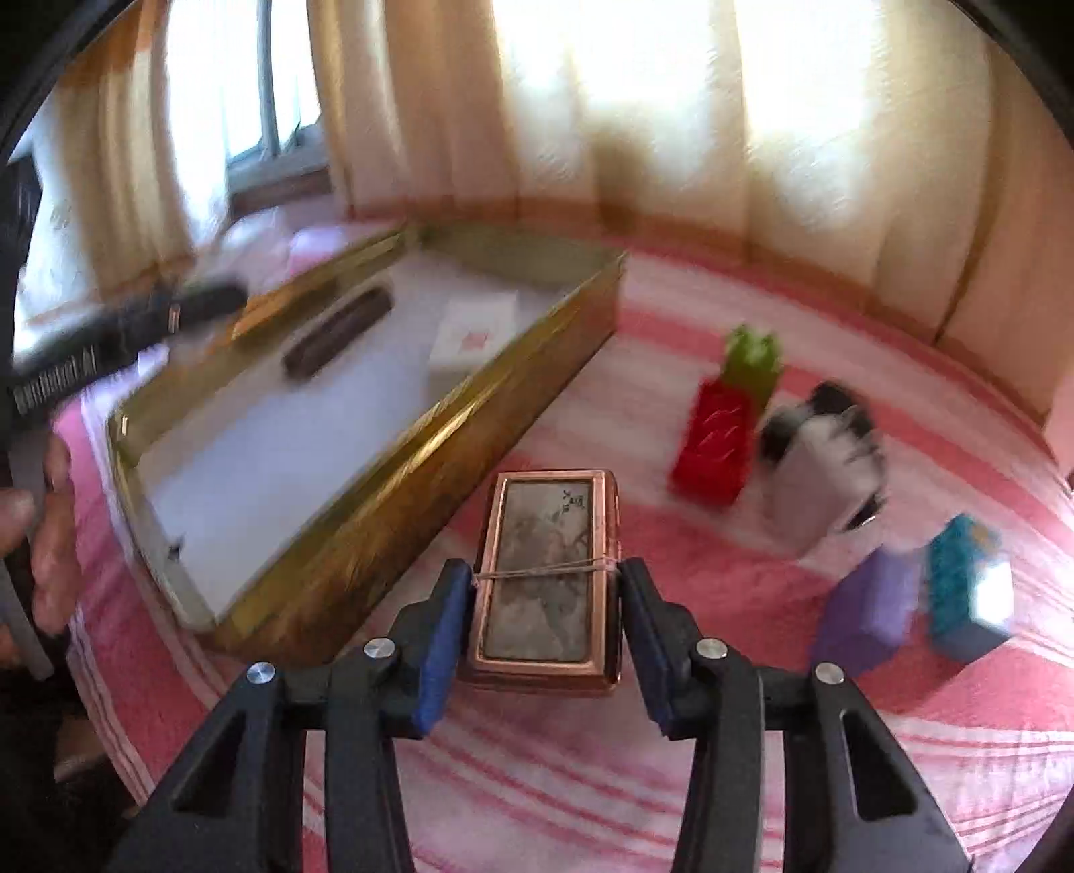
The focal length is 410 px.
Q1. Tell me the width of the thin copper-coloured packet at <546, 628> in the real world. Roughly is fine.
A1. 4 centimetres

Q2. Let me check the distance from the purple block at <866, 616> to the copper-coloured case at <591, 677>. Roughly is fine.
A2. 9 centimetres

